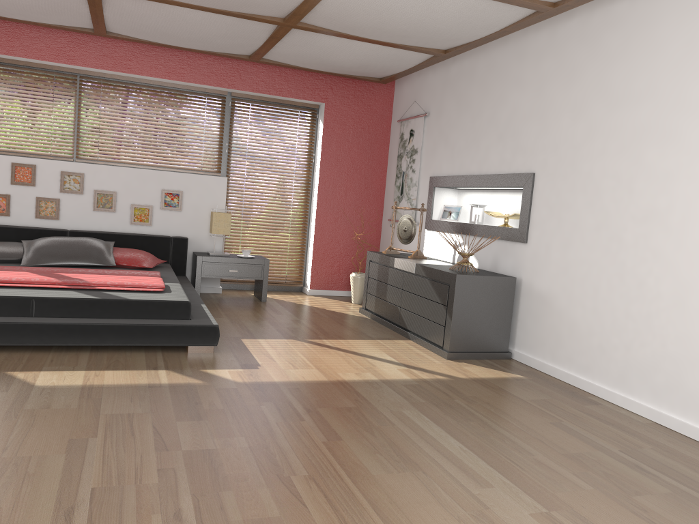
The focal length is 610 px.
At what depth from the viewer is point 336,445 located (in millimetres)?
2562

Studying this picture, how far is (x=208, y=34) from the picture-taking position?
5012 mm

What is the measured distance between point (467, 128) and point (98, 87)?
11.8ft

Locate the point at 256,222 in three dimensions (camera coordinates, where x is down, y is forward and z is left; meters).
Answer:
(-0.43, 6.64, 1.02)

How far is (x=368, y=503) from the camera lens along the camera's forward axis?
2.08 meters

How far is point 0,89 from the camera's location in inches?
222

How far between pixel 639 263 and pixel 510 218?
1.49 m

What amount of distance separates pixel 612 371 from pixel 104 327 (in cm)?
304

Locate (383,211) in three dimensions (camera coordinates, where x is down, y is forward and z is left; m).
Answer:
(-0.58, 6.91, -0.39)

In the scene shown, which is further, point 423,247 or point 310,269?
point 310,269

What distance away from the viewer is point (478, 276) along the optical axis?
430cm

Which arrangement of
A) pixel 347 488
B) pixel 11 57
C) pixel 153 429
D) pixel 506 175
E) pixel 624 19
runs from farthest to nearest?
pixel 11 57 → pixel 506 175 → pixel 624 19 → pixel 153 429 → pixel 347 488

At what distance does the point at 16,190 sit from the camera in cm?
555

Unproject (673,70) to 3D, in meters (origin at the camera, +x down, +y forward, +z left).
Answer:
(-1.04, 3.30, -1.76)

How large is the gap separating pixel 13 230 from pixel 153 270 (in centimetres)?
135

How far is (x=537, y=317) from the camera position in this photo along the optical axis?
4.26 metres

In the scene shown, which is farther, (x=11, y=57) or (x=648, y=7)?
(x=11, y=57)

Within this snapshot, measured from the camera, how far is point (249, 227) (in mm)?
6588

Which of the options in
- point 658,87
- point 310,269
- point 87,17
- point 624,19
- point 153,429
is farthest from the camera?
point 310,269

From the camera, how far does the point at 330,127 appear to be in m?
6.60

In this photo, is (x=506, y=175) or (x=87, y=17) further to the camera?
(x=87, y=17)

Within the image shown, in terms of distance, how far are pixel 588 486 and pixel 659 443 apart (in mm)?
799

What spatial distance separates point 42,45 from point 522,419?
526 centimetres
